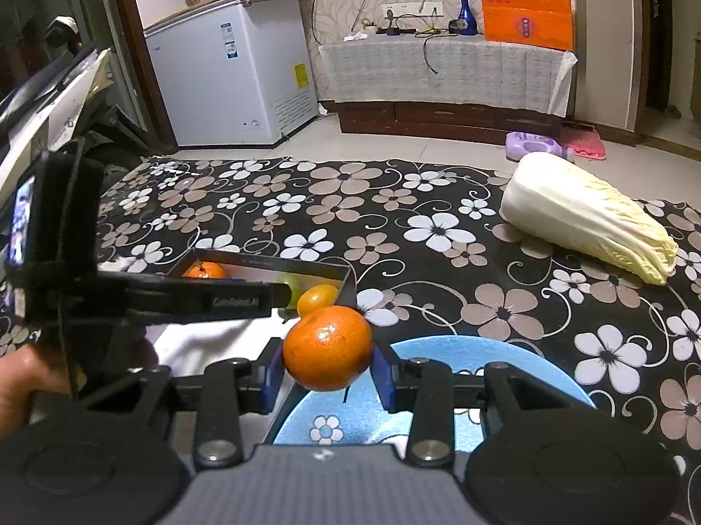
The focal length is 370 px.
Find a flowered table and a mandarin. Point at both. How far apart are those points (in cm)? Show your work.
Flowered table: pixel (417, 201), depth ≈ 43.8 cm
Mandarin: pixel (327, 347), depth ≈ 12.7 cm
Difference in the image plane ≈ 15.3 cm
Depth difference = 43.8 − 12.7 = 31.1 cm
Straight-line distance = √(difference in the image plane² + depth difference²) = √(15.3² + 31.1²) = 34.7 cm
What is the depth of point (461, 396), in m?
0.09
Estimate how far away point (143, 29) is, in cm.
174.5
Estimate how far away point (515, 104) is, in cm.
138.7
